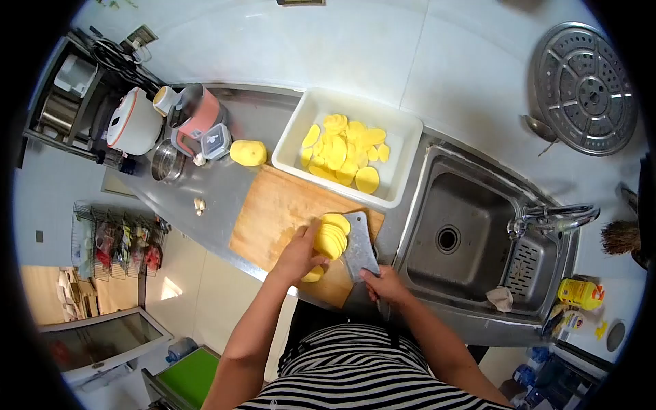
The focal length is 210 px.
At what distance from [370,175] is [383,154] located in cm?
6.9

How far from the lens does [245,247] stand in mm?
528

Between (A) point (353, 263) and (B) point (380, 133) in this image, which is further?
(B) point (380, 133)

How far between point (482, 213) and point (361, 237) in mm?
553

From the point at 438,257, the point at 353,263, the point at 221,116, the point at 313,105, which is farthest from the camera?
the point at 438,257

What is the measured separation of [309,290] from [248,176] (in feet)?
1.245

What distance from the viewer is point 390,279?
0.427m

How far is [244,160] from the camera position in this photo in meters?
0.509

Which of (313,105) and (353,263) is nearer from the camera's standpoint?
(353,263)

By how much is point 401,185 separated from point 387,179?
0.291 ft

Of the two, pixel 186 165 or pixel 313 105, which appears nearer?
pixel 313 105

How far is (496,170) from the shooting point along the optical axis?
0.480 meters

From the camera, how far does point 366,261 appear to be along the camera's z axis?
0.469 m

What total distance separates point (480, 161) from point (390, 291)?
436 millimetres

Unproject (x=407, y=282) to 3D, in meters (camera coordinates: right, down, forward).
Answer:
(0.199, 0.207, 0.521)

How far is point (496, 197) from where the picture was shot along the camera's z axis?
25.76 inches

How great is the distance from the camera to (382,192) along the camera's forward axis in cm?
52.5

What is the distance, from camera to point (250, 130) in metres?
0.660

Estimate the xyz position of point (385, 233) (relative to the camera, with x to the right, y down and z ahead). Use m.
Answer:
(0.130, 0.067, 0.517)

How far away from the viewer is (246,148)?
516 millimetres

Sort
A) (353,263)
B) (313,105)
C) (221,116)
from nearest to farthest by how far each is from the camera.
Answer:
(353,263) → (313,105) → (221,116)

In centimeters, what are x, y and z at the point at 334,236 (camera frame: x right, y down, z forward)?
(0.2, 6.8, 47.6)

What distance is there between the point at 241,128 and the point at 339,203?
1.483ft
